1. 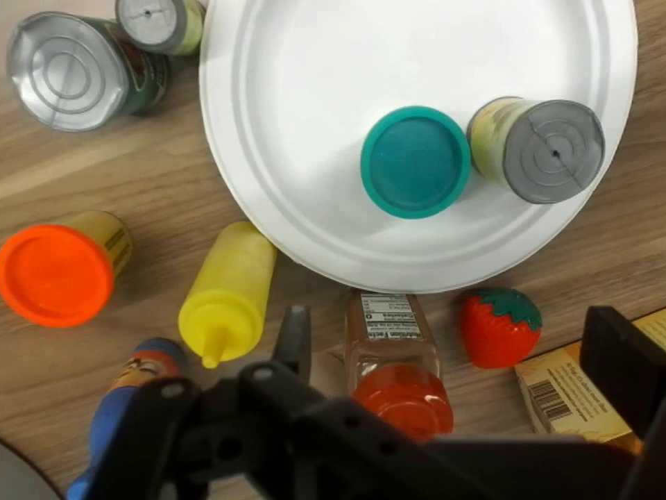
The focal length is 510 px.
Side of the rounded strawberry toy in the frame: right.
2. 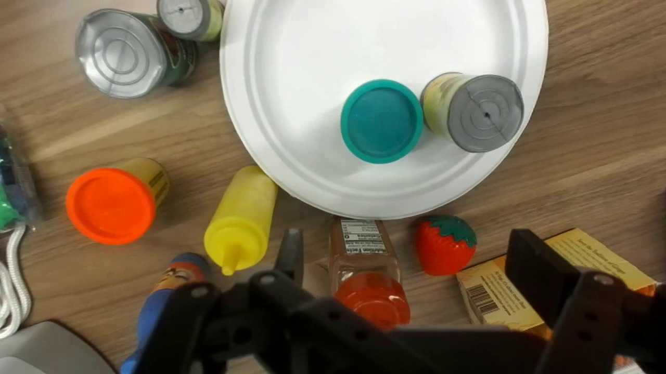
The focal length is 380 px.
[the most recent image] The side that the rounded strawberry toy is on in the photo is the right.
